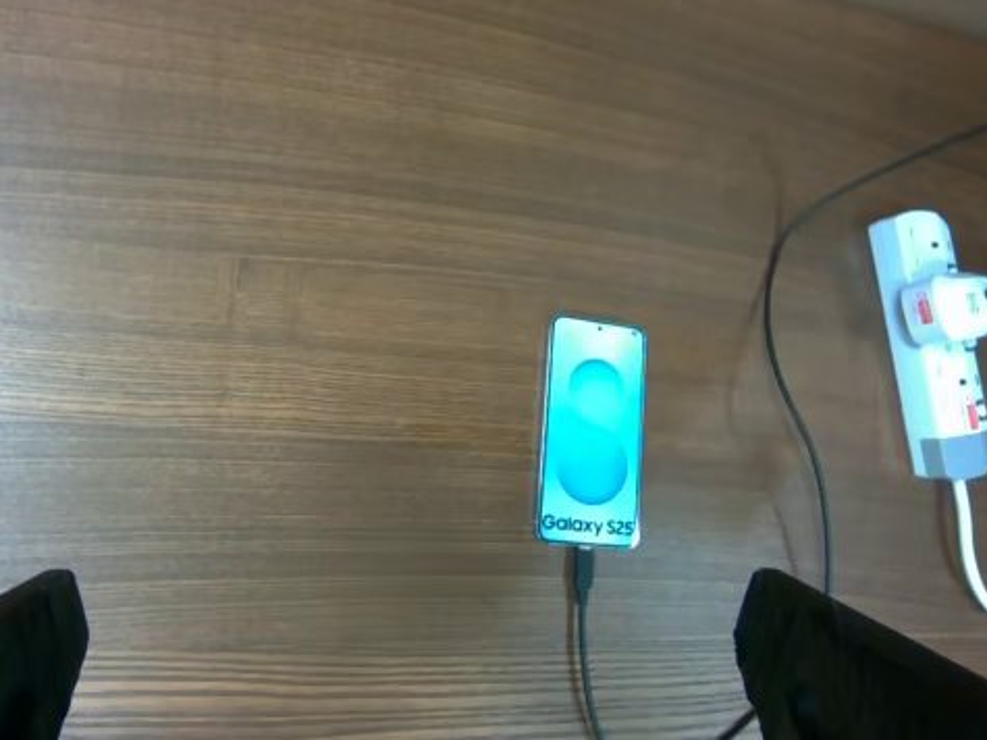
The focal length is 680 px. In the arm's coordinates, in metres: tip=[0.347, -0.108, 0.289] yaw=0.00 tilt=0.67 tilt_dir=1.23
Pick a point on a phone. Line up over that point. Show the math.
Phone: pixel (589, 497)
Where the gripper would land: (274, 510)
Offset right in the picture ≈ 0.196 m
Offset up in the picture ≈ 0.009 m
Picture right, in the arm's axes = (cos(yaw), sin(yaw)) = (cos(0.00), sin(0.00)) = (1.000, 0.000)
Picture up, in the arm's axes = (-sin(yaw), cos(yaw)) = (0.000, 1.000)
Move = offset right × picture right + offset up × picture up = 0.196 × (1.000, 0.000) + 0.009 × (0.000, 1.000) = (0.196, 0.009) m
New position = tip + move = (0.347, -0.108) + (0.196, 0.009) = (0.543, -0.099) m
Distance to move = √(0.196² + 0.009²) = 0.196 m
Already lined up (within 0.02 m)? 0.196 ≥ 0.02, so no
